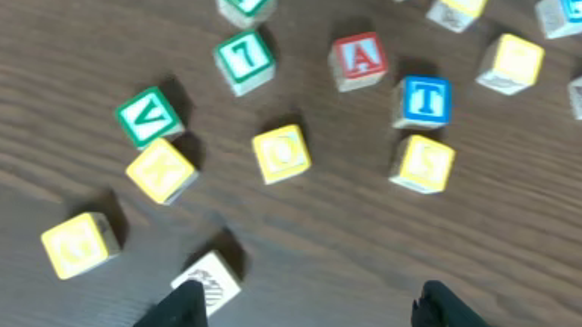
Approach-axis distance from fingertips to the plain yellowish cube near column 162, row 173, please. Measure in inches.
7.5 inches ahead.
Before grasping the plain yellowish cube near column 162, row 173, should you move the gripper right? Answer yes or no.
no
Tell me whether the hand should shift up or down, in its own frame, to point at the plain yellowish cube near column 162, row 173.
You'd move down.
